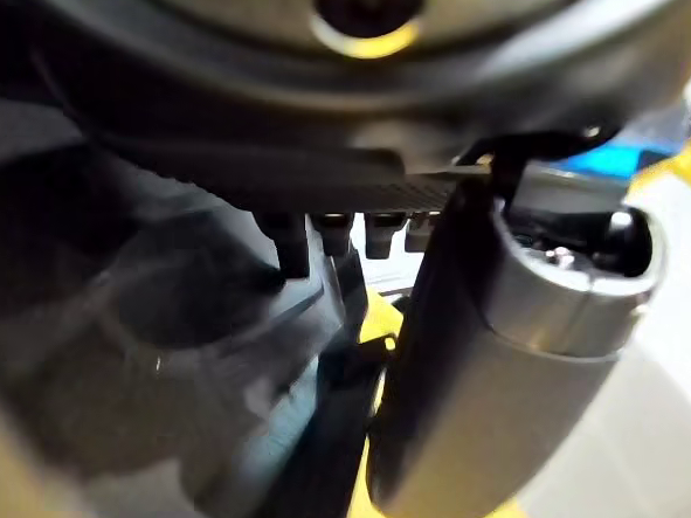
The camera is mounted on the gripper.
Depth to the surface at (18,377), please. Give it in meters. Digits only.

0.079

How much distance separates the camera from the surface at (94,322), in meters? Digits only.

0.092

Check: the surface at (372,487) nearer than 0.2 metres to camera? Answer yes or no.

Yes.

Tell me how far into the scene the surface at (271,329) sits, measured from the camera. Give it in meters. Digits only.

0.132

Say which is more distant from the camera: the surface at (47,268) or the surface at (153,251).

surface at (153,251)

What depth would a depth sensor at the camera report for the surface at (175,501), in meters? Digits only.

0.093

